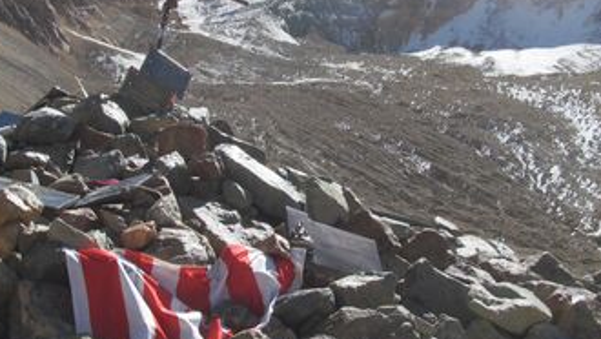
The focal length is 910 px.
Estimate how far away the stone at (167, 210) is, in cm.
759.2
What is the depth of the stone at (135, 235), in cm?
707.8
